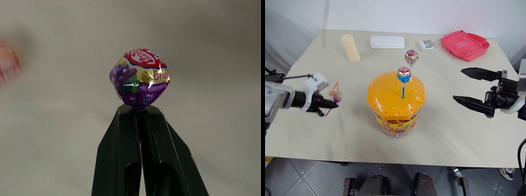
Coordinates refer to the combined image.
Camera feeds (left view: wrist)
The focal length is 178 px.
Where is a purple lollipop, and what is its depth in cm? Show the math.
Pixel: (139, 76)
Opposite edges: (119, 97), (160, 57)
Span in the image = √((160 - 119)² + (97 - 57)²) = 57 px
Actual span ≈ 2.6 cm
Distance from the camera = focal length · actual span / span in the image = 178 · 2.6 / 57 = 8.1 cm
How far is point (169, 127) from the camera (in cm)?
7.2
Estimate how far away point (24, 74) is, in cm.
17.5
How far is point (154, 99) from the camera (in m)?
0.078
